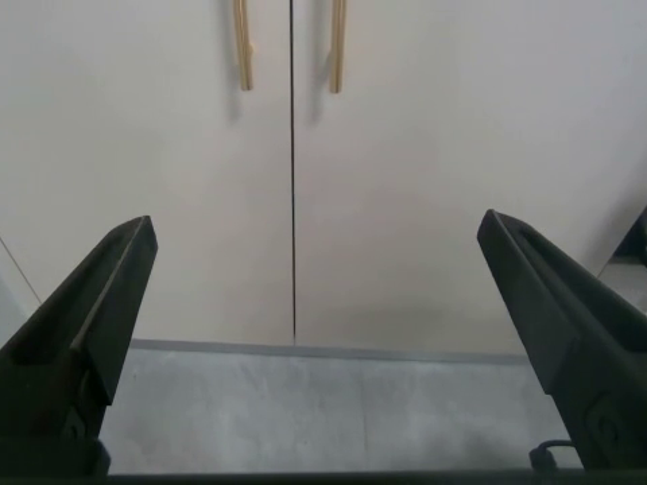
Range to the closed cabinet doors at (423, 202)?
From where the picture was taken, the closed cabinet doors at (423, 202) is about 478 mm away.

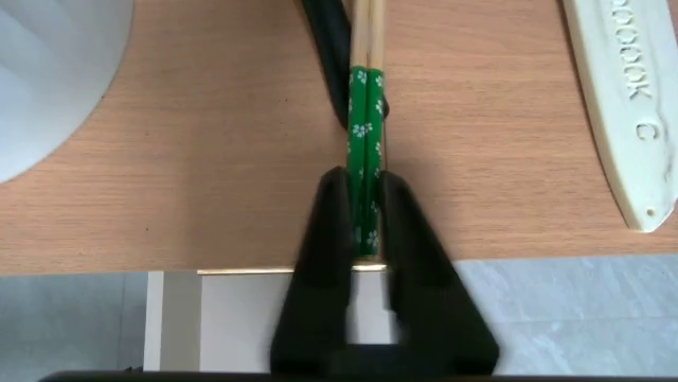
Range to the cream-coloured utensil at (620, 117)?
From where the picture was taken, the cream-coloured utensil at (620, 117) is about 151 mm away.

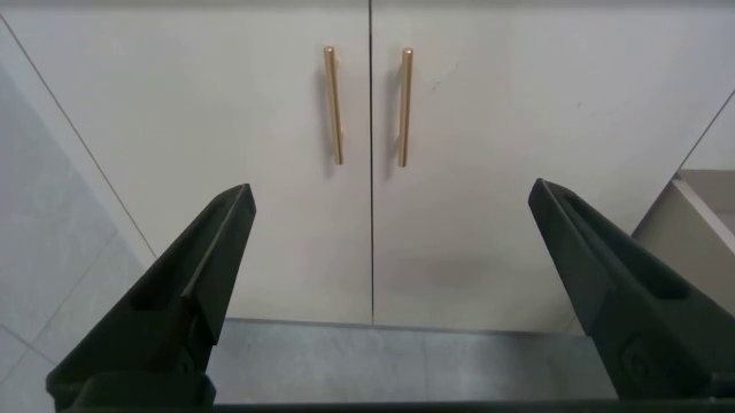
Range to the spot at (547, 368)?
From where the picture was taken, the spot at (547, 368) is about 781 mm away.

